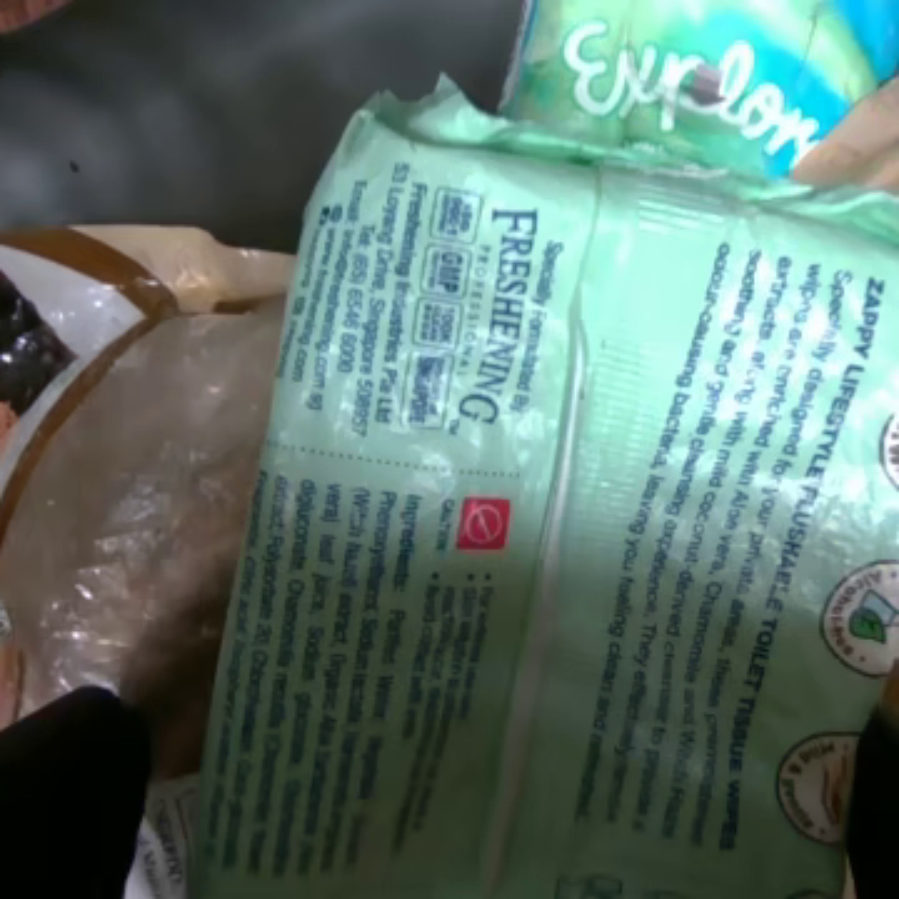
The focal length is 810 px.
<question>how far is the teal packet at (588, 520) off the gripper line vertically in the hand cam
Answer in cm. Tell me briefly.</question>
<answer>The teal packet at (588, 520) is 3.2 cm up.</answer>
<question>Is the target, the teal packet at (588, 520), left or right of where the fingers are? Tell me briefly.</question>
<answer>Right, judging by the image.</answer>
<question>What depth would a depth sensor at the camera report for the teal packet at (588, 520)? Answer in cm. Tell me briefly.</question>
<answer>Estimated at 7.8 cm.</answer>
